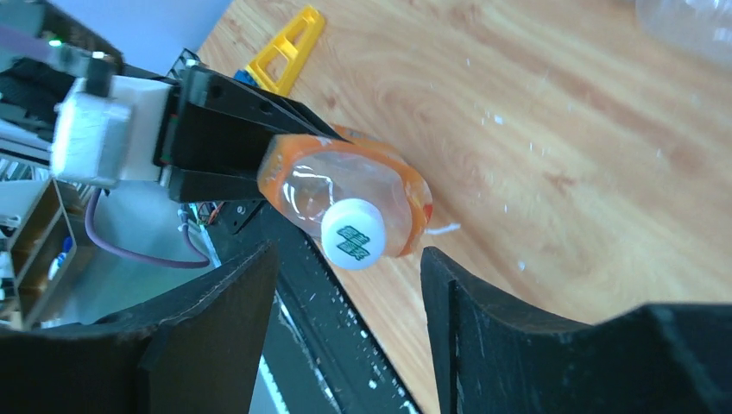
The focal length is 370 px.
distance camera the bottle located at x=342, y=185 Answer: 19.2 cm.
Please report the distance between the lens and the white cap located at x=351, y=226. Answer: 16.4 cm.
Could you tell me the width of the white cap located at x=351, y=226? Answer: 2.8 cm.
